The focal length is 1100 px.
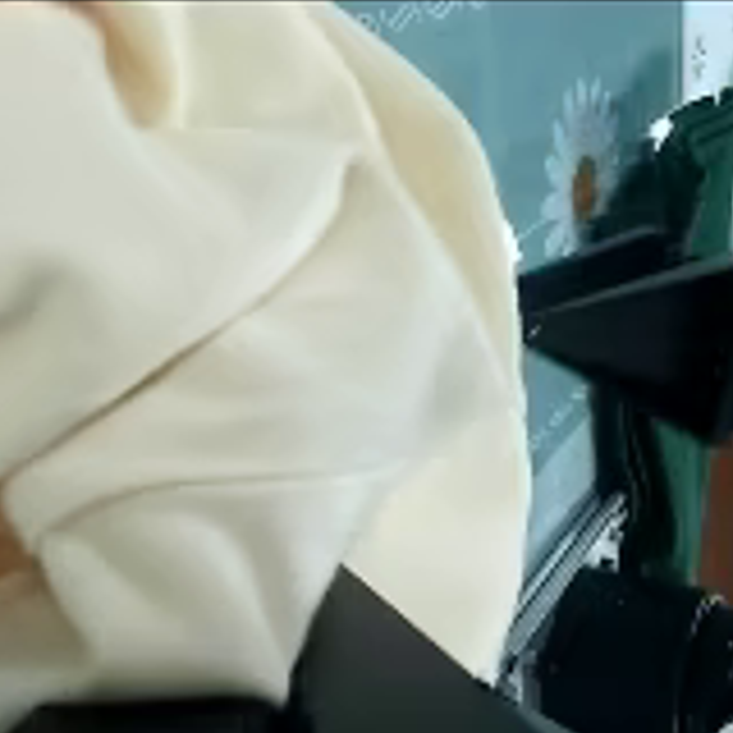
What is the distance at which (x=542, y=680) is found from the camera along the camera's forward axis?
0.585m

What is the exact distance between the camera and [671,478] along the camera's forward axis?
734mm

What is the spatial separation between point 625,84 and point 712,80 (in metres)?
0.199

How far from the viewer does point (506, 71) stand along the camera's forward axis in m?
0.516

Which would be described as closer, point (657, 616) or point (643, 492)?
point (657, 616)

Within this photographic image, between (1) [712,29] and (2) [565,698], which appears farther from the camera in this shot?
(1) [712,29]

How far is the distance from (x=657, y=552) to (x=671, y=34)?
1.106ft

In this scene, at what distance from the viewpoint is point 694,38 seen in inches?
30.65

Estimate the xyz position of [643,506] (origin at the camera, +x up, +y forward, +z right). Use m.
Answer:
(-0.091, 0.722, 0.179)

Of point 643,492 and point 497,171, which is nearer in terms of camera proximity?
point 497,171

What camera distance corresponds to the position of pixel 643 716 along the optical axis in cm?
55.0

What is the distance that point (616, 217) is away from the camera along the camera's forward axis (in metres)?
0.646

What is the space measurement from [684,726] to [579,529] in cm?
15.1

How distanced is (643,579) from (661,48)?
0.336 metres

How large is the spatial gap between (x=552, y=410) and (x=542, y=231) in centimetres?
10.2

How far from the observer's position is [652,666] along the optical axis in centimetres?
55.9

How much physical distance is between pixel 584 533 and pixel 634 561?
0.256ft

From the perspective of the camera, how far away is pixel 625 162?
2.226 feet

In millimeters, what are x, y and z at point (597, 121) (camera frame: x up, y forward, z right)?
(137, 630, 129)

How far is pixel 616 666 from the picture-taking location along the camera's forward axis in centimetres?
56.9

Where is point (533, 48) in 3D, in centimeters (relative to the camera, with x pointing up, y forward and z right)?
(15.3, 54.0, 8.0)
